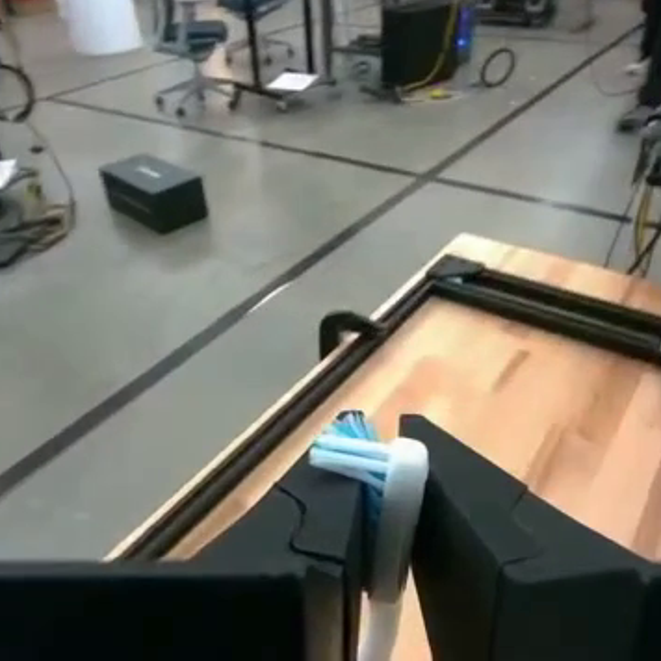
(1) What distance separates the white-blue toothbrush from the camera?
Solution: Around 8.4 centimetres
